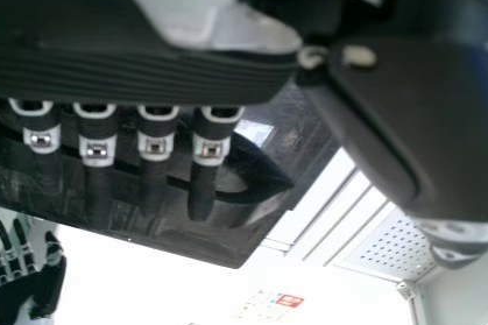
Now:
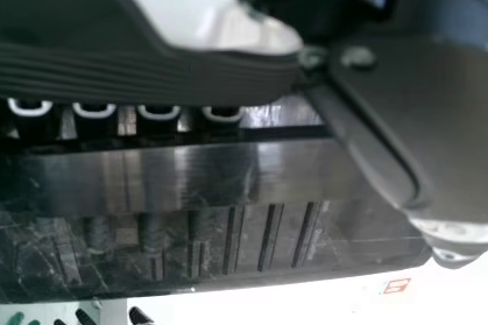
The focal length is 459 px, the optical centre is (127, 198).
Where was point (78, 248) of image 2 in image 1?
[23, 179]
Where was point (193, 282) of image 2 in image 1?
[80, 222]
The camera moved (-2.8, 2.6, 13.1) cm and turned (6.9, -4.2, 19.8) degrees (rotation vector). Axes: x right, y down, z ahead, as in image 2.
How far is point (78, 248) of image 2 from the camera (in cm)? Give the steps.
Match in image 1: (23, 179)
Lens distortion: small
Without the rotation = (23, 179) rotated by (-6.9, 4.2, -19.8) degrees = (66, 264)
Shift in y = 264 - 248 = 16 px
Pixels from centre = 264 - 198 = 66 px
Depth = (focal length × move down - pixels from centre × move ahead) / shift = (459 × 2.6 - 66 × 13.1) / 16 = (1193.4 - 864.6) / 16 = 328.8 / 16 = 20.6 cm
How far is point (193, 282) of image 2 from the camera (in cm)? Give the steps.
Match in image 1: (80, 222)
Lens distortion: small
Without the rotation = (80, 222) rotated by (-6.9, 4.2, -19.8) degrees = (133, 286)
Shift in x = 133 - 193 = -60 px
Pixels from centre = 133 - 127 = 6 px
Depth = (focal length × move right - pixels from centre × move ahead) / shift = (459 × (-2.8) - 6 × 13.1) / (-60) = (-1285.2 - 78.6) / (-60) = -1363.8 / (-60) = 22.7 cm
